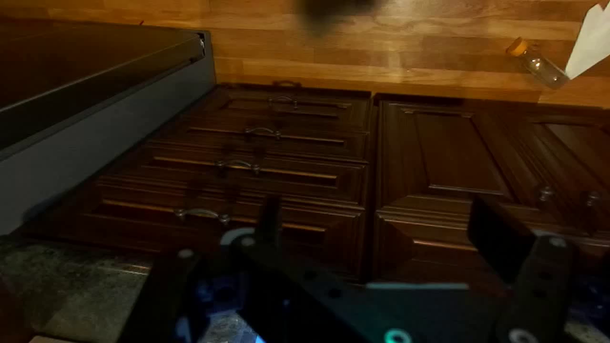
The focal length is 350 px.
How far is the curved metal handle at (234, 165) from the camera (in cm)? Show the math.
Actual size ≈ 9.9 cm
Edges: (214, 162), (260, 169)
Size in pixels = √((260 - 214)² + (169 - 162)²) = 47 px
Depth = focal length × actual size / size in pixels = 350 × 9.9 / 47 = 73.7 cm
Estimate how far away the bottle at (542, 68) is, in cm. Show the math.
Actual size ≈ 20.3 cm
Edges: (512, 43), (562, 84)
Size in pixels = √((562 - 512)² + (84 - 43)²) = 65 px
Depth = focal length × actual size / size in pixels = 350 × 20.3 / 65 = 109.3 cm
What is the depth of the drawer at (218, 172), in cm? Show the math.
Actual size ≈ 50.1 cm
Edges: (121, 163), (364, 186)
Size in pixels = √((364 - 121)² + (186 - 163)²) = 244 px
Depth = focal length × actual size / size in pixels = 350 × 50.1 / 244 = 71.9 cm
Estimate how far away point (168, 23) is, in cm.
122.4
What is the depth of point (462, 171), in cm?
72.2
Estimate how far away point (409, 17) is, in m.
1.081
